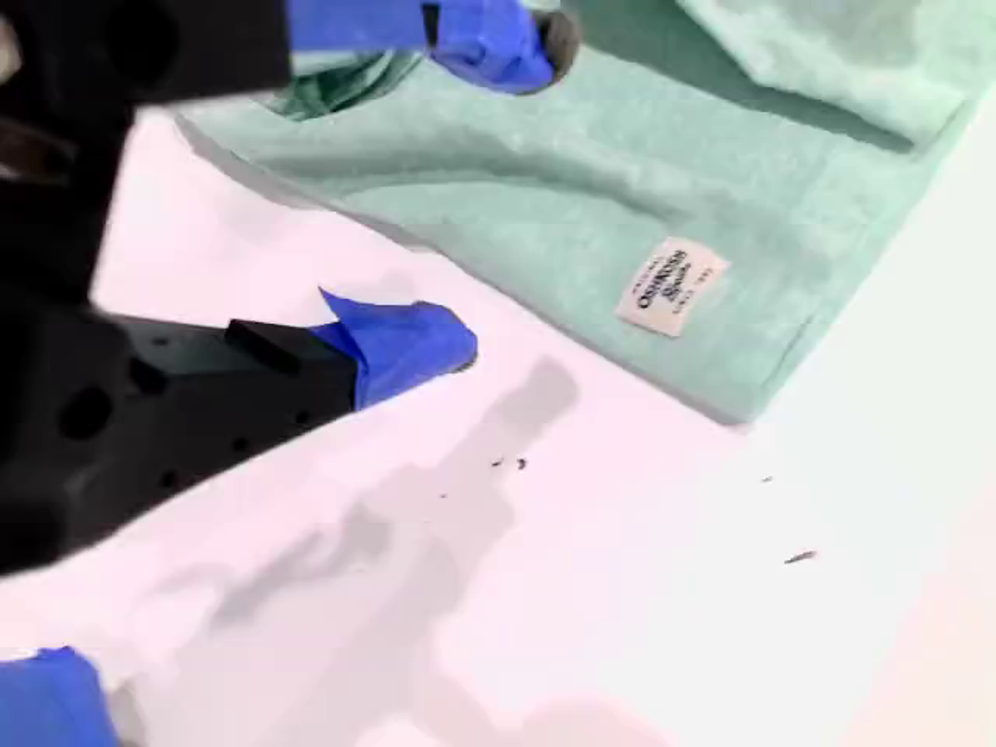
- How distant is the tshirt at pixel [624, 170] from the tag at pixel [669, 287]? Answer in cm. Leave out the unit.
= 4.0
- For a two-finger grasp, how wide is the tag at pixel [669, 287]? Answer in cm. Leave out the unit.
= 1.8
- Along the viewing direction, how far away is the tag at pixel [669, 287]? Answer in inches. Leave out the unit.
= 7.0
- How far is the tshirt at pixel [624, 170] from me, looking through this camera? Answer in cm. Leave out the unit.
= 18.7
